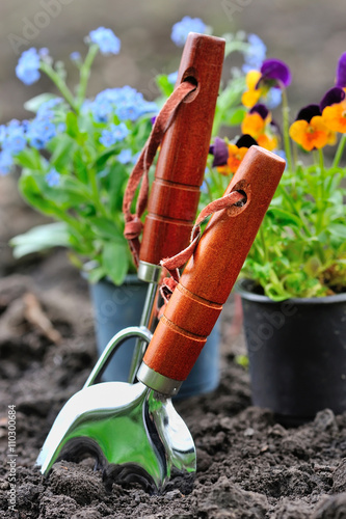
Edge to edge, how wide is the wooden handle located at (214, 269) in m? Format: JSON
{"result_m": 0.025}
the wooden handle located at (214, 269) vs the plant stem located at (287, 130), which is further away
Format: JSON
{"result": "plant stem"}
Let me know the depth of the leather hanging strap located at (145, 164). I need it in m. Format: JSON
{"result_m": 0.526}
